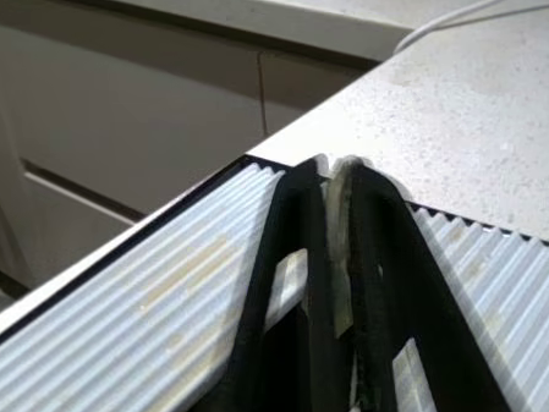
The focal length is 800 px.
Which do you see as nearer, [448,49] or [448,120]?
[448,120]

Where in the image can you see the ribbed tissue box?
(522,317)

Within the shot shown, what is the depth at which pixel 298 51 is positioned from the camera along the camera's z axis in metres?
0.846

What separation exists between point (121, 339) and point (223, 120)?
829 millimetres

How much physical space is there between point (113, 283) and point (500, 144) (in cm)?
40.1

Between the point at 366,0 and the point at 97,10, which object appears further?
the point at 97,10

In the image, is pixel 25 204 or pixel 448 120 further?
pixel 25 204

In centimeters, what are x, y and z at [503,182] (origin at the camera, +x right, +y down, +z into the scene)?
(14.2, -1.4, 49.7)

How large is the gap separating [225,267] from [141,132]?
3.102 feet

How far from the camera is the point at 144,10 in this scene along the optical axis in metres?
0.980

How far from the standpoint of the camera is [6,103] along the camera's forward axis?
4.353 feet

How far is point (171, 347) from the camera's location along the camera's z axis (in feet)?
0.551

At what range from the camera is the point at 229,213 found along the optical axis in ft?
0.709

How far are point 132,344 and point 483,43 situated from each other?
0.573m

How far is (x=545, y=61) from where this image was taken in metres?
0.641

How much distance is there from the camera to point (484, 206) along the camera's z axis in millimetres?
477

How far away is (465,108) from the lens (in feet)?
1.924

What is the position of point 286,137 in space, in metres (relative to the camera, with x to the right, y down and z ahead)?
(0.009, -0.048, 0.565)
